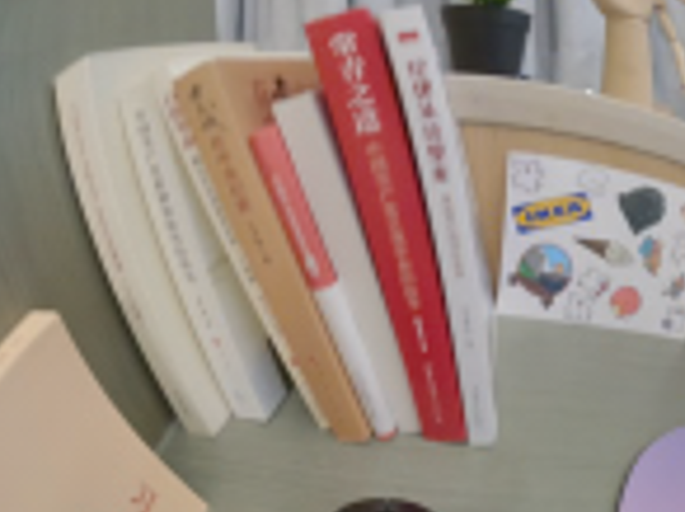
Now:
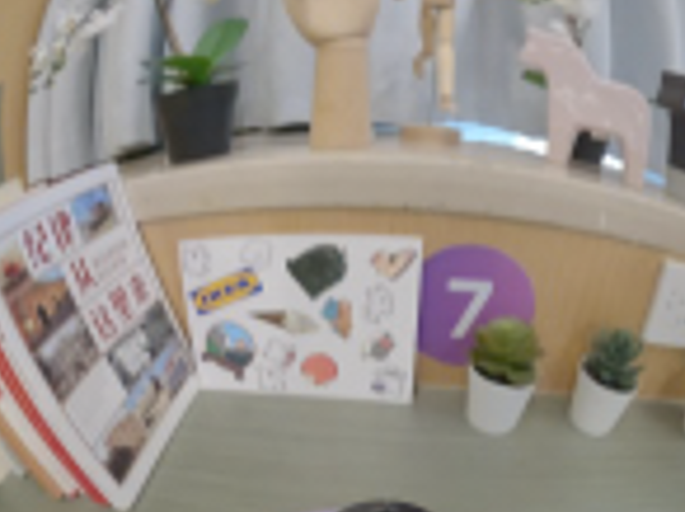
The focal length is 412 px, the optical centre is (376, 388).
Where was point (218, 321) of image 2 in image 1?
[539, 242]
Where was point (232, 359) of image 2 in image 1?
[544, 283]
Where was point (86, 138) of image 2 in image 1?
hidden
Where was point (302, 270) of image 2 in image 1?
[630, 205]
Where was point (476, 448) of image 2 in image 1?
out of view
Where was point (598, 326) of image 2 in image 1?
out of view
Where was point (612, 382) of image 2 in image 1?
out of view
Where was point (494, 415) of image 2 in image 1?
out of view
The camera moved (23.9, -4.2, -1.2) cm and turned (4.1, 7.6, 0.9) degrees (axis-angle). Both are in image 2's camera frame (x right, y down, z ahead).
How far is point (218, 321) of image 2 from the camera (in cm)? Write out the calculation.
Same point in image 1: (539, 242)
Lens distortion: too large to triangulate
Estimated depth: about 35.4 cm
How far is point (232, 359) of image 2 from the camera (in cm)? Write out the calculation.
Same point in image 1: (544, 283)
Lens distortion: too large to triangulate
Estimated depth: about 37.3 cm
